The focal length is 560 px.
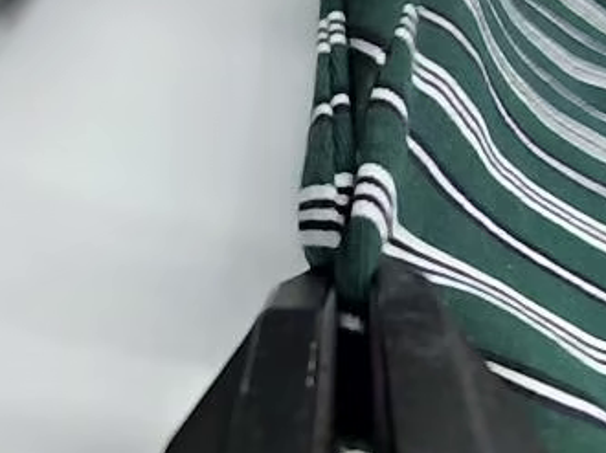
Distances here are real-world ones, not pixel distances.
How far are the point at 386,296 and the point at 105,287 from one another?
0.11m

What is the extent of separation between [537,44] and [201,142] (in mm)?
133

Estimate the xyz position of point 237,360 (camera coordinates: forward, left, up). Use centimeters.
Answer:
(7.1, 0.8, -1.6)

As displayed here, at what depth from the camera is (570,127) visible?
19.3cm

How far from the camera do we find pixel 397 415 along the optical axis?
0.198 feet

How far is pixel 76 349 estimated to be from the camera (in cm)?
16.0

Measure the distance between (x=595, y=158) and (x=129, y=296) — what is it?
16.1 centimetres

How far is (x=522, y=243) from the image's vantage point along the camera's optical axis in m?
0.17

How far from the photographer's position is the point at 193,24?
204 mm

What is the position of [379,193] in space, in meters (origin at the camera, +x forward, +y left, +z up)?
(0.087, -0.012, 0.005)

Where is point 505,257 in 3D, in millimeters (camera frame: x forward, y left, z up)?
(161, -61, -10)

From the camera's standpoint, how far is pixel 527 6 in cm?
21.3

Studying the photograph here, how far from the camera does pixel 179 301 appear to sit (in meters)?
0.17

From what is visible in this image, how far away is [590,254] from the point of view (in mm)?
171

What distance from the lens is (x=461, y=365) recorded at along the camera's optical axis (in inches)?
2.56

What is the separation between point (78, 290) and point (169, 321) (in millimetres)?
27
